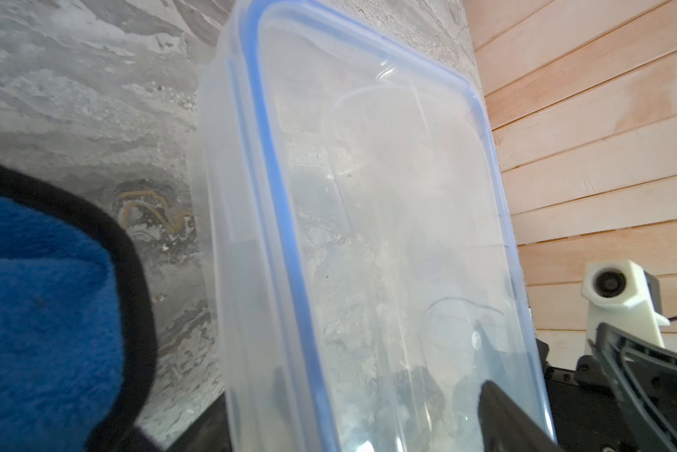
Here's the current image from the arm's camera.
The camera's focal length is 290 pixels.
Relative to the gripper's current aim, how far over and up or down is the blue cloth at (35, 326)? [m] left 0.079; up 0.038
